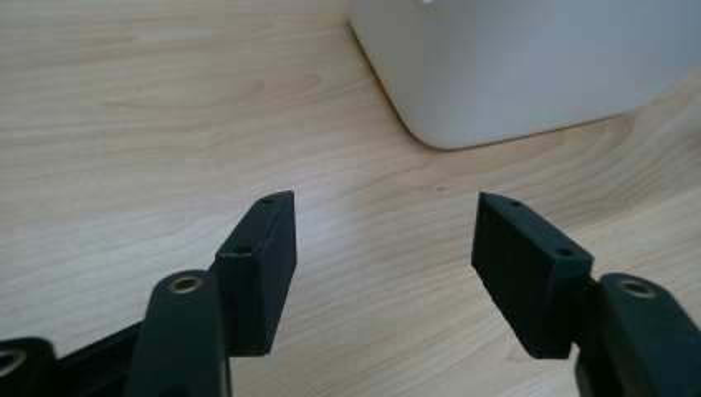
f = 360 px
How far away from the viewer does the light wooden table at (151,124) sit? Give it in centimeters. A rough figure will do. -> roughly 22 cm
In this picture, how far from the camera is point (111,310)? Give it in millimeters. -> roughly 168 mm
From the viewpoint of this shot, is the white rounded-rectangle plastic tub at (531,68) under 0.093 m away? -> nope
